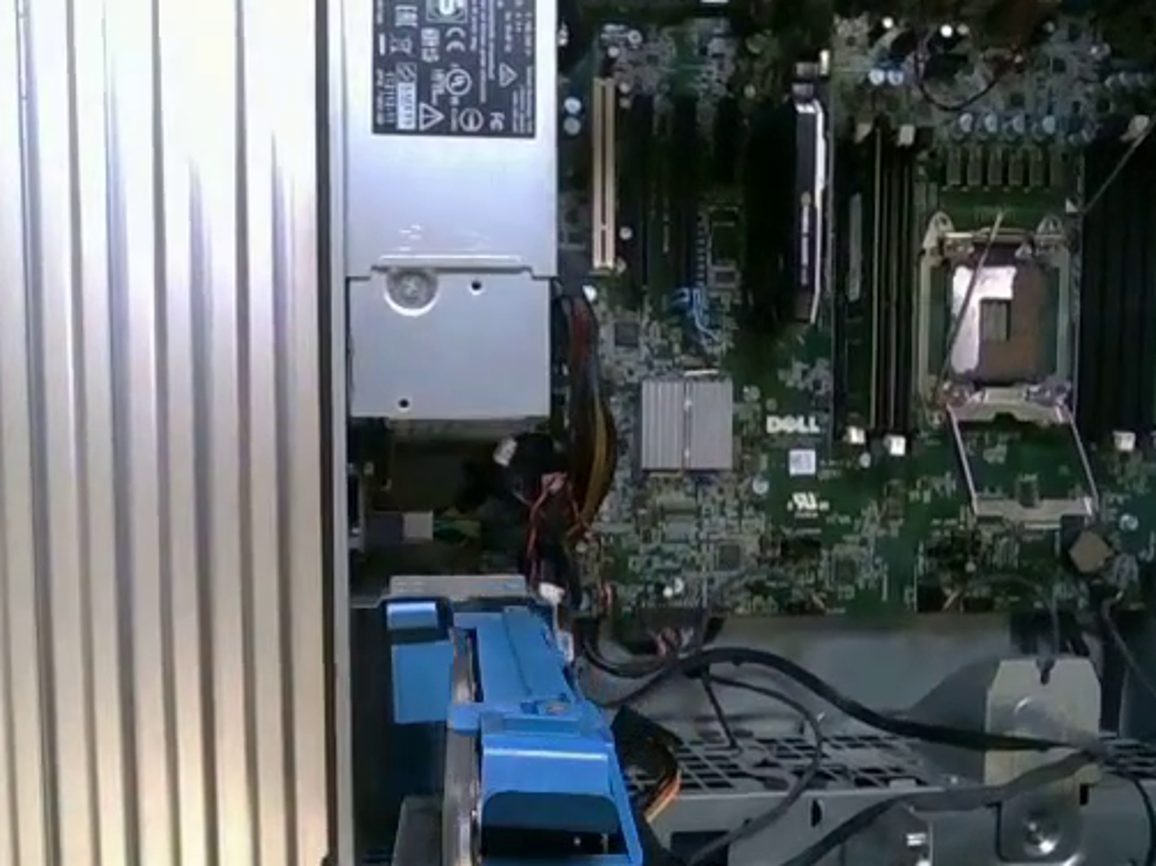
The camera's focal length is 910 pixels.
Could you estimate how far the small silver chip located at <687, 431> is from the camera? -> Roughly 42 centimetres.
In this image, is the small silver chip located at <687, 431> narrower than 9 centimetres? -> Yes
